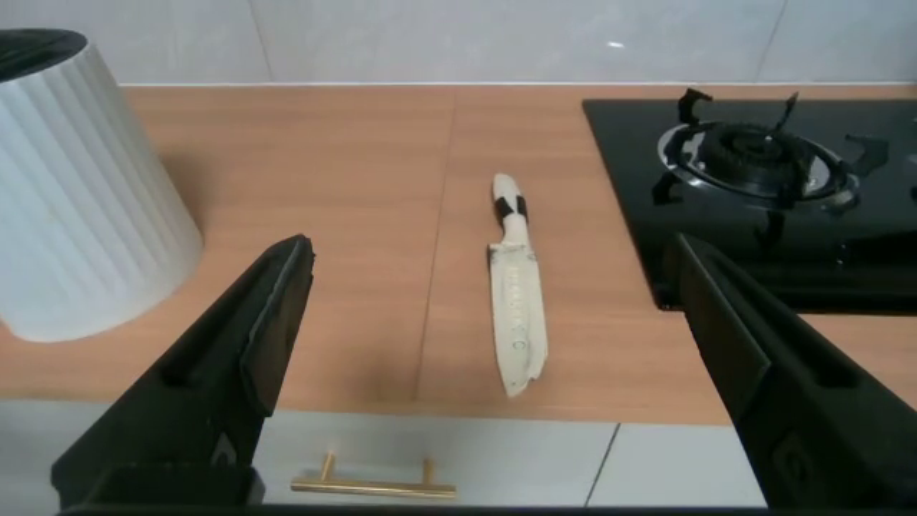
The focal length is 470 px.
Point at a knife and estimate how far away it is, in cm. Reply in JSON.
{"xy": [515, 293], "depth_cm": 38.8}
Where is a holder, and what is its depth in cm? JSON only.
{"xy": [79, 194], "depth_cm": 32.5}
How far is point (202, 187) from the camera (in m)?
0.53
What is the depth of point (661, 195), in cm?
50.5
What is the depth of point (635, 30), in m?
0.75
